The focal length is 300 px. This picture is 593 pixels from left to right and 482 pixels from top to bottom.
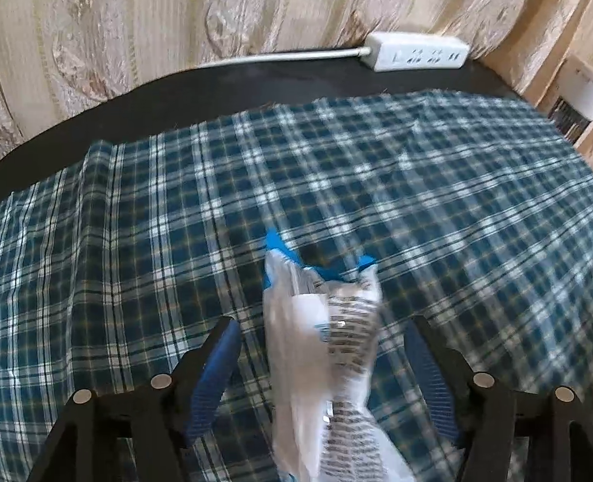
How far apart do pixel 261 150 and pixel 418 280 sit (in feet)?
0.487

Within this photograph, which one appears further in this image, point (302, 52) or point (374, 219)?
point (302, 52)

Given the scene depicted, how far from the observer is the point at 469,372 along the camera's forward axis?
0.070 meters

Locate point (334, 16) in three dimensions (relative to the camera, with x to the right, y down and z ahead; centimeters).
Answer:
(3.7, -26.0, 27.2)

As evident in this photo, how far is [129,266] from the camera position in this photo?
16.7 centimetres

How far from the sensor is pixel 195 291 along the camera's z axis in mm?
162

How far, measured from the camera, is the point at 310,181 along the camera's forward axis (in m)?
0.207

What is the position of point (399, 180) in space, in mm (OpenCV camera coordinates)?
(77, -46, 213)

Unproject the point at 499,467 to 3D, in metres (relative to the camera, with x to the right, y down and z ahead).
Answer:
(0.039, 0.046, 0.036)

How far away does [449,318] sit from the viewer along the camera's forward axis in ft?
0.516

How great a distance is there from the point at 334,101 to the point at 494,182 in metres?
0.168

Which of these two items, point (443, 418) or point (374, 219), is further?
point (374, 219)

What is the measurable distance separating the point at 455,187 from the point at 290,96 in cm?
17.3

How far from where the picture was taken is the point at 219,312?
0.515 ft

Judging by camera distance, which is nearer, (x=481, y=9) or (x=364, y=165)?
(x=364, y=165)

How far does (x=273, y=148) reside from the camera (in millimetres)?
224

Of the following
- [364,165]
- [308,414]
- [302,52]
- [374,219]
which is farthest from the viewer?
[302,52]

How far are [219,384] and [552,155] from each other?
41.8 centimetres

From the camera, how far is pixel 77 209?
0.600 feet

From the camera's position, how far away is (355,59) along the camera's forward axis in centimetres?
31.7

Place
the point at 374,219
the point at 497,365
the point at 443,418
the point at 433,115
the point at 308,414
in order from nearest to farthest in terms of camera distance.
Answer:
the point at 443,418 < the point at 308,414 < the point at 497,365 < the point at 374,219 < the point at 433,115

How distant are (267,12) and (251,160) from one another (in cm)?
18.1

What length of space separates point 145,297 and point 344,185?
151mm
